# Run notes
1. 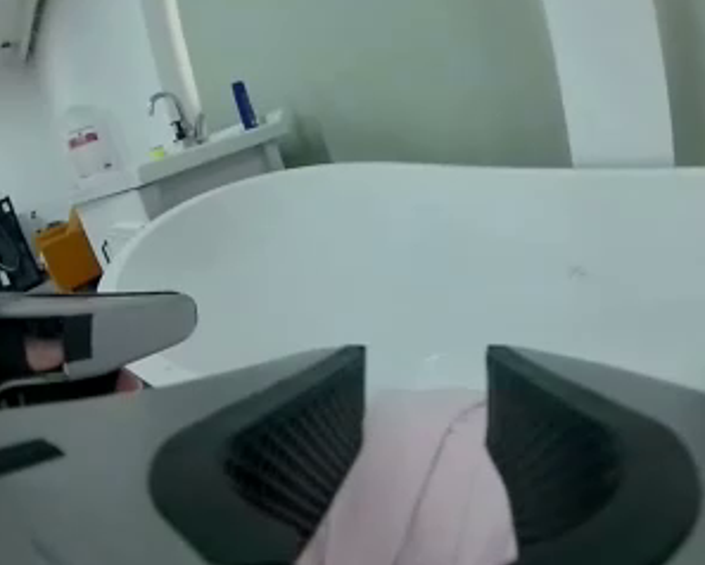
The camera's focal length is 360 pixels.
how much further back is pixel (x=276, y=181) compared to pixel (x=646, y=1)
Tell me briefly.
52.5 cm more distance.
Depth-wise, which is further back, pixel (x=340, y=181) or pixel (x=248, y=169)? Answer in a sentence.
Pixel (x=248, y=169) is the more distant one.
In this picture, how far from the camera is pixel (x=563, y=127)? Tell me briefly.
Approximately 71.1 cm.
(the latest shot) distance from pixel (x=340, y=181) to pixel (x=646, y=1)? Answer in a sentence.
They're about 77.9 cm apart.
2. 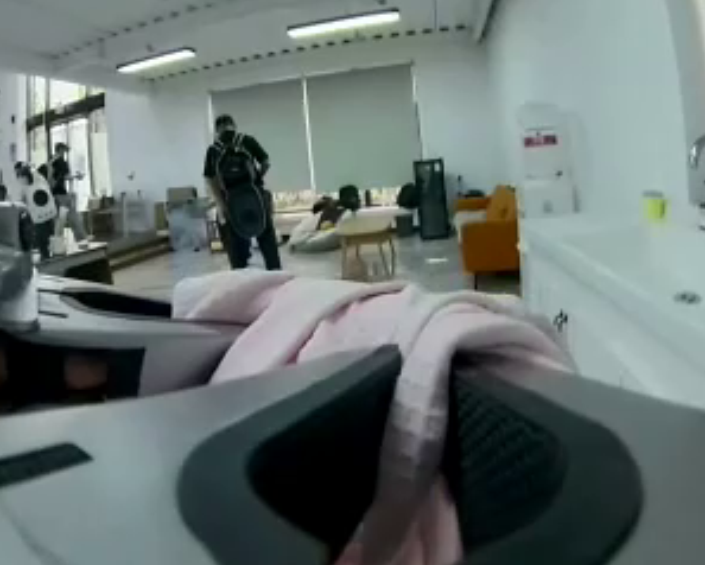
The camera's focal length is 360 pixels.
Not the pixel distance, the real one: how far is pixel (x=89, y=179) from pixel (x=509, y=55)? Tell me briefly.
Looks like 630.1 cm.
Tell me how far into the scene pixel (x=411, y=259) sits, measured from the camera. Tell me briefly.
About 380.4 cm from the camera.
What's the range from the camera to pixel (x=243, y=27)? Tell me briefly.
Approximately 330.0 cm.
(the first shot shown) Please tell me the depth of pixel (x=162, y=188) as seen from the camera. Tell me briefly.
Approximately 84.9 cm.
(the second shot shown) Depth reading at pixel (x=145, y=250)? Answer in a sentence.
The depth is 504.9 cm.
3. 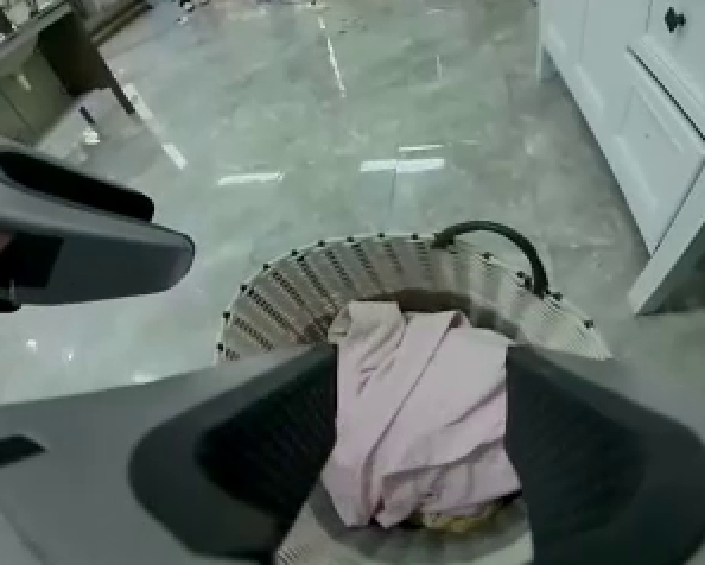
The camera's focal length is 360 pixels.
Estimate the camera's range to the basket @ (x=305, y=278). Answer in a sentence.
I'd say 48.6 cm.
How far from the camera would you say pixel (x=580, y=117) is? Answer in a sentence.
I'd estimate 90.9 cm.
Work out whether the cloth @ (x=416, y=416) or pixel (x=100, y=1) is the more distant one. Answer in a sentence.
The more distant is pixel (x=100, y=1).
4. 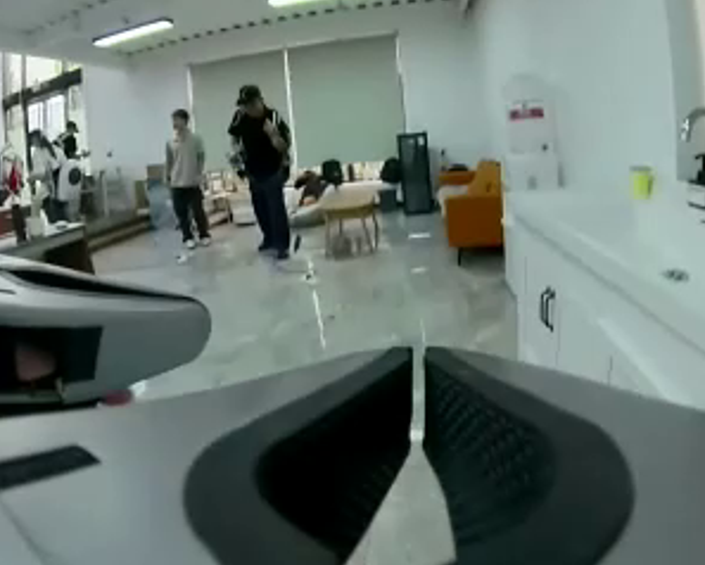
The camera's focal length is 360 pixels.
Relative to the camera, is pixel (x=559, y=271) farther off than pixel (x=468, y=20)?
No.
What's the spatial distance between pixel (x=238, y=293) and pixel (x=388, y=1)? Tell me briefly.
Roughly 364.2 cm.
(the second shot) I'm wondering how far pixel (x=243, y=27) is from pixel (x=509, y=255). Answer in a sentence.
That's roughly 365.3 cm.
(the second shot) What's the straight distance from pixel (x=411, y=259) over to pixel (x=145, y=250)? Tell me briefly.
Roughly 382.3 cm in a straight line.
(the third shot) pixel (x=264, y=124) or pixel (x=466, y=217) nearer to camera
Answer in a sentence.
Pixel (x=466, y=217) is the nearer one.
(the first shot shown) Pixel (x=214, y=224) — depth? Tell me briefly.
79.0 cm, roughly.
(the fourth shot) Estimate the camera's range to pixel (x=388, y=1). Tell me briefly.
Approximately 337.8 cm.
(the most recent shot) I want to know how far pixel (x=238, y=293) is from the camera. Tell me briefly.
Maybe 277.1 cm.
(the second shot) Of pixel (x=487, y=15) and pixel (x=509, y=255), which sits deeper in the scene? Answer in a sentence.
Pixel (x=487, y=15) is more distant.
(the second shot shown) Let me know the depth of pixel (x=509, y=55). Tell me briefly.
274.3 cm, roughly.
